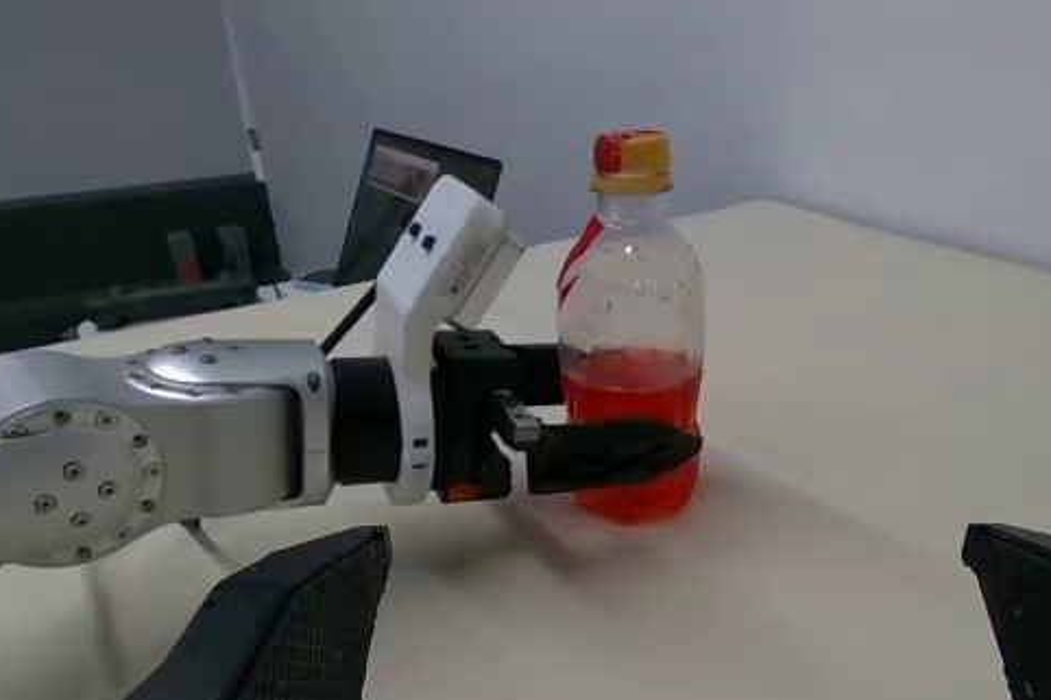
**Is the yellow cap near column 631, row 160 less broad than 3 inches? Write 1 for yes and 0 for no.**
1

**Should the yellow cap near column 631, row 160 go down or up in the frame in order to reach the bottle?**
down

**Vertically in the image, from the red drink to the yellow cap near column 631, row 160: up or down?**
up

